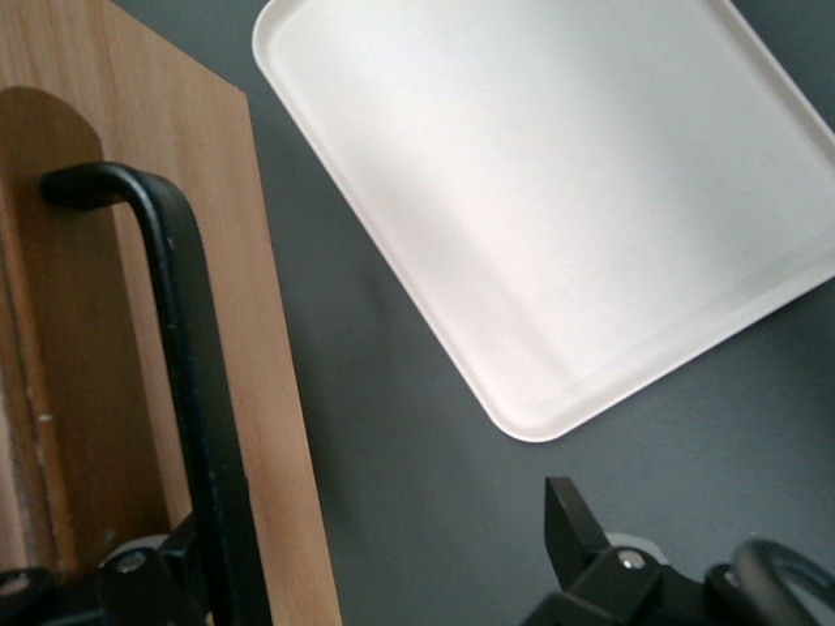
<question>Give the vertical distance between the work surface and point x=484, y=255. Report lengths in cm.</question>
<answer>around 0.0 cm</answer>
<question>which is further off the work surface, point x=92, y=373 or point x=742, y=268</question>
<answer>point x=92, y=373</answer>
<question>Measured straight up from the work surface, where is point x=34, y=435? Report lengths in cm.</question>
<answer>around 27.6 cm</answer>
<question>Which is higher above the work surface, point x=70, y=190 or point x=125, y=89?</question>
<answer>point x=70, y=190</answer>
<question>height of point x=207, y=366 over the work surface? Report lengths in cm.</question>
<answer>around 26.2 cm</answer>
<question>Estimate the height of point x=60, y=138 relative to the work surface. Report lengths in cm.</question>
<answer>around 25.1 cm</answer>
